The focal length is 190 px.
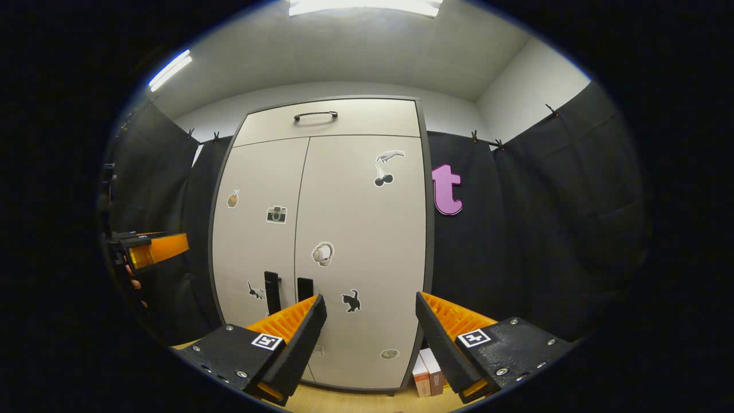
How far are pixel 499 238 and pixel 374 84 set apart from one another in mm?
2108

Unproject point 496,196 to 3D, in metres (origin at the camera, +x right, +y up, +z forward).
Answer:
(0.689, 0.088, 0.806)

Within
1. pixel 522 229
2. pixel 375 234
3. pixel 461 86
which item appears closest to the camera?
pixel 375 234

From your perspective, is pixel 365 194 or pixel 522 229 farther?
pixel 522 229

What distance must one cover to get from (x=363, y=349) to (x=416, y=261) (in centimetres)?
26.0

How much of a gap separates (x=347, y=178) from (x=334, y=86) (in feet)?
6.43

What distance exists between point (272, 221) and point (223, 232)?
15.8cm

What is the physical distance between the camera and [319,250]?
1.100ft

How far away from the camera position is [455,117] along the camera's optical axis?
5.327 ft

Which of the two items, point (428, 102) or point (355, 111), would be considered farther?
point (428, 102)

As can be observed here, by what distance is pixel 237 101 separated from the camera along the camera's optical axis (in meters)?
1.48

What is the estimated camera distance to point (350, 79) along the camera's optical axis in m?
1.59

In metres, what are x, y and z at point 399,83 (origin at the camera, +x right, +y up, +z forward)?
(0.365, 1.703, 1.639)

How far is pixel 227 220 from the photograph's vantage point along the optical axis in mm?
350

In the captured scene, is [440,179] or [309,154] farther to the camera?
[440,179]

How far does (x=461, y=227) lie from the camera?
0.77m

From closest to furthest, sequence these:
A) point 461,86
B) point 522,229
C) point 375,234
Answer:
point 375,234, point 522,229, point 461,86

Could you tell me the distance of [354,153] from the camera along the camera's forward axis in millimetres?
375

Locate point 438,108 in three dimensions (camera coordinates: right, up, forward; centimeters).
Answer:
(78.1, 130.1, 163.6)

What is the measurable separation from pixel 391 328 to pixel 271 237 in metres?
0.33

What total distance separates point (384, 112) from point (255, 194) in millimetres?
387

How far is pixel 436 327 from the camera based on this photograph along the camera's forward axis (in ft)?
0.29

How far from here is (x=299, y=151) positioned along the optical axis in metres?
0.38
